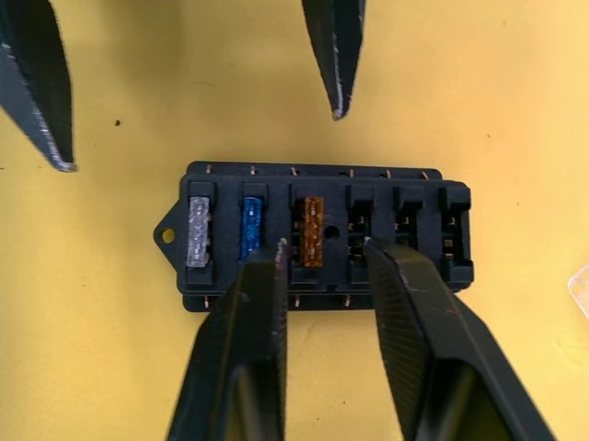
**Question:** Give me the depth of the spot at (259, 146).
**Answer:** 133 mm

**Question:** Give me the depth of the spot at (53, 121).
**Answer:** 83 mm

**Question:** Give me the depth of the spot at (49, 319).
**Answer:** 117 mm

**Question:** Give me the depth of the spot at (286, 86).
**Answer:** 136 mm

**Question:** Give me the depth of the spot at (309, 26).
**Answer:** 97 mm

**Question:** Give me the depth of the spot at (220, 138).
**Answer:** 132 mm

